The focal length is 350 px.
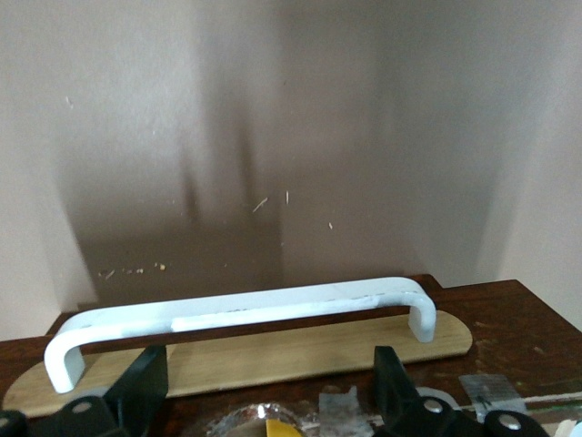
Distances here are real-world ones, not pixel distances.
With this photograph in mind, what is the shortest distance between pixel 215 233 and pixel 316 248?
0.089 meters

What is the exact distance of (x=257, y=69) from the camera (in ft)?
0.808

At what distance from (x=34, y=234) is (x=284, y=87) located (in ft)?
0.740

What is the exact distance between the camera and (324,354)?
0.598 feet

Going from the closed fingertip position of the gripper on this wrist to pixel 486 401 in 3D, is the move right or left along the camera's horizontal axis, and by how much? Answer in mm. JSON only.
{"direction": "right", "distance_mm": 99}

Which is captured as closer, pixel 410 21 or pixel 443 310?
pixel 443 310

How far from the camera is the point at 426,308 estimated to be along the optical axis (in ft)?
0.585

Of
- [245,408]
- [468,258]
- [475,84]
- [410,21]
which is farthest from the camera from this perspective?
[468,258]

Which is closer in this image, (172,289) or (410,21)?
(410,21)

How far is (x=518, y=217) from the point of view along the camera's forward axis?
331 millimetres

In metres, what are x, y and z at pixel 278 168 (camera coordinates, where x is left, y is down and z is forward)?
(0.012, -0.042, 0.280)

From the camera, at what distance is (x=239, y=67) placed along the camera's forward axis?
0.244 metres

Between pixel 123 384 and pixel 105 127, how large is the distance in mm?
194

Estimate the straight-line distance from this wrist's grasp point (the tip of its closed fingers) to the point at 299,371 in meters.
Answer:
0.019

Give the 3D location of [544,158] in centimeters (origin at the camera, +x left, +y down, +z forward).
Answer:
(-22.1, -5.6, 30.8)

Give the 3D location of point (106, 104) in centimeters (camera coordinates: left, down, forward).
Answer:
(13.0, -8.2, 24.2)

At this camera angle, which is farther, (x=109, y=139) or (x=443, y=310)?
(x=109, y=139)

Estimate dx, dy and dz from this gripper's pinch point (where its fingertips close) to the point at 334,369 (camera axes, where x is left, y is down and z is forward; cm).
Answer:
(-3.0, 1.0, 0.9)

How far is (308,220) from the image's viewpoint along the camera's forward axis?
304 mm

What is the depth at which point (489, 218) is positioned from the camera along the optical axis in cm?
32.8

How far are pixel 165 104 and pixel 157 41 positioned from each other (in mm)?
40

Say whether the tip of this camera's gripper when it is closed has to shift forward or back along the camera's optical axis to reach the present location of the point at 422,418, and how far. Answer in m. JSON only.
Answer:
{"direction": "back", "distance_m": 0.066}

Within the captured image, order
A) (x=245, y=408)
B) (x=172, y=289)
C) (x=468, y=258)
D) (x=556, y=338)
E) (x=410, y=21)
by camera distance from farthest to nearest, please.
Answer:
(x=468, y=258)
(x=172, y=289)
(x=410, y=21)
(x=556, y=338)
(x=245, y=408)

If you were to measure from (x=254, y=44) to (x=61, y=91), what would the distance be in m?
0.134

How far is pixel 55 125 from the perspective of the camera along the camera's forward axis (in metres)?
0.243

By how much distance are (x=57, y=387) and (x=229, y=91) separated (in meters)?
0.202

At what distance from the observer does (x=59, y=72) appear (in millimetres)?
230
